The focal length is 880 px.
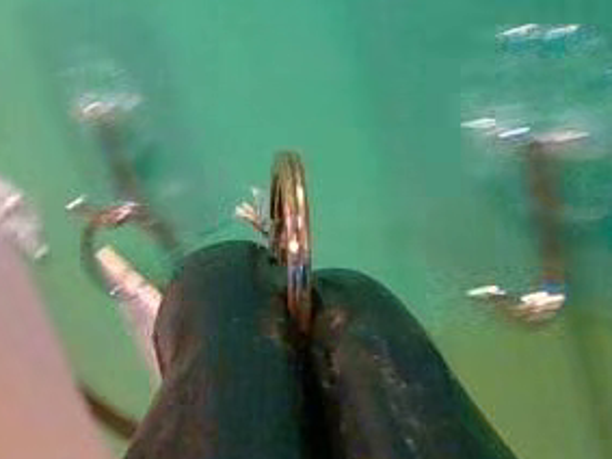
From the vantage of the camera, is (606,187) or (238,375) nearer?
(238,375)

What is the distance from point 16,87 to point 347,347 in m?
0.166

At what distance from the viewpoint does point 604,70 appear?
107 millimetres

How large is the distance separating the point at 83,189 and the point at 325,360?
0.152 m

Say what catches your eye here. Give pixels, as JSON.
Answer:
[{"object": "metal ring", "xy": [288, 215]}]

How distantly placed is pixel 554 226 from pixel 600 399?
0.096 feet

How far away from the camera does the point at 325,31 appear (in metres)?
0.133

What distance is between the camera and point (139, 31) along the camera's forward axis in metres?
0.166

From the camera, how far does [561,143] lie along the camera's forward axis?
116 mm

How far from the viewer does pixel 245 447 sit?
6.4cm

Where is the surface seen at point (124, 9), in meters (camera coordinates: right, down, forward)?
(-0.036, -0.043, 0.166)

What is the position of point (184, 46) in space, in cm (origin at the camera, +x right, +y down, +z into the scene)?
(-2.3, -3.4, 15.9)

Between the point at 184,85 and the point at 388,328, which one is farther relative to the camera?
the point at 184,85

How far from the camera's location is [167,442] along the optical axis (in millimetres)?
66

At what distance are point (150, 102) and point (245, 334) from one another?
10.9 cm

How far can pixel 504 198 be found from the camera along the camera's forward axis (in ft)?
0.413

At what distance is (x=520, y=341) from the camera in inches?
5.42
